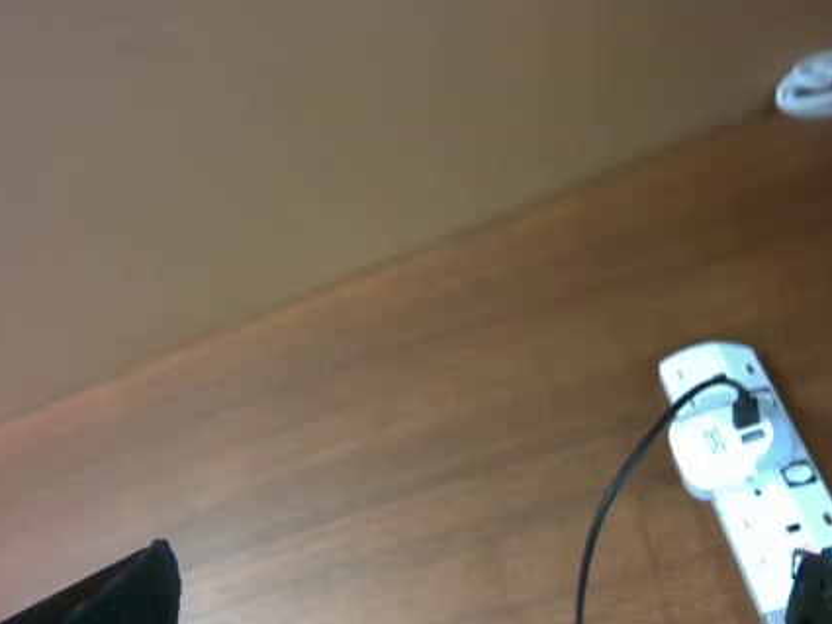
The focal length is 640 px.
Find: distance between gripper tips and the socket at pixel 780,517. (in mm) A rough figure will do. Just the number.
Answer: 340
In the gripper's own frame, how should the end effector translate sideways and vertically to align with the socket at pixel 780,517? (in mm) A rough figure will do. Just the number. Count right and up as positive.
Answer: 175, -177
